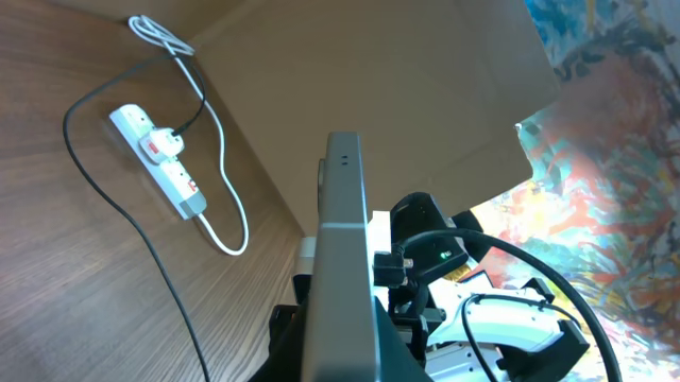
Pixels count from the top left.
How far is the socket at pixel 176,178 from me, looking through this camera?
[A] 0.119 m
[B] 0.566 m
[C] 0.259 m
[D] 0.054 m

B

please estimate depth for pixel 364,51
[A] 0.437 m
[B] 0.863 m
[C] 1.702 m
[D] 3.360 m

B

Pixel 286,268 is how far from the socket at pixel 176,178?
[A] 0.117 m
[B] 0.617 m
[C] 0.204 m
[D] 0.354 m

D

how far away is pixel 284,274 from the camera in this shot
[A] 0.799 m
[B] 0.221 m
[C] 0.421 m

A

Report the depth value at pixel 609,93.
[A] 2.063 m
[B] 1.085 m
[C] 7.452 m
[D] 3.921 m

A

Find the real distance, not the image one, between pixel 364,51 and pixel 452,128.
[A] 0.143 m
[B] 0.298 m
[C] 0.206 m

B

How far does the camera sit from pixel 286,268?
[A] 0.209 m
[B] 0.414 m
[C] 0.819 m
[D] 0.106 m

C

